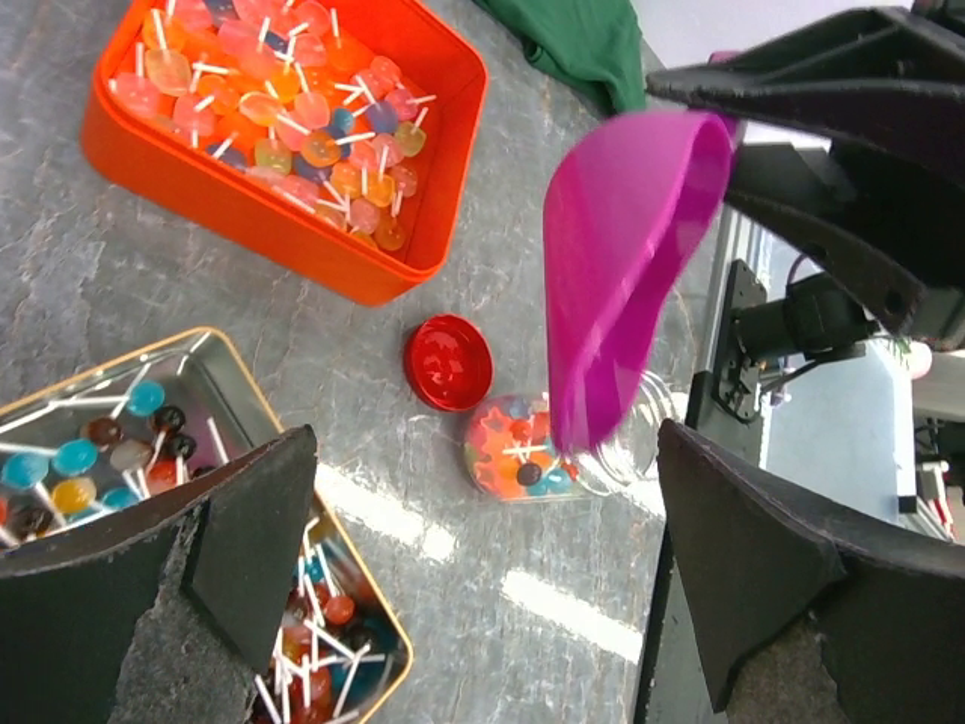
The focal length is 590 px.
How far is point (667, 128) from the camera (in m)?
0.153
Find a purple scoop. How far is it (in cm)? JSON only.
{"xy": [635, 195], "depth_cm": 13.6}
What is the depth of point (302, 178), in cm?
35.4
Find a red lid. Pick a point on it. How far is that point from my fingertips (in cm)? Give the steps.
Where the fingertips would meet: at (484, 438), depth ≈ 14.9 cm
Red lid: at (447, 353), depth ≈ 40.0 cm
Ahead = object depth - fingertip depth = 40.0 - 14.9 = 25.1 cm
Right of the fingertips ≈ -2.8 cm
Down from the fingertips ≈ -2.6 cm
Straight-line distance = √(ahead² + right² + down²) = √(25.1² + (-2.8)² + (-2.6)²) = 25.4 cm
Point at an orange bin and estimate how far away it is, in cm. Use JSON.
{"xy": [128, 150], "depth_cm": 26.7}
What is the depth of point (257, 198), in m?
0.284
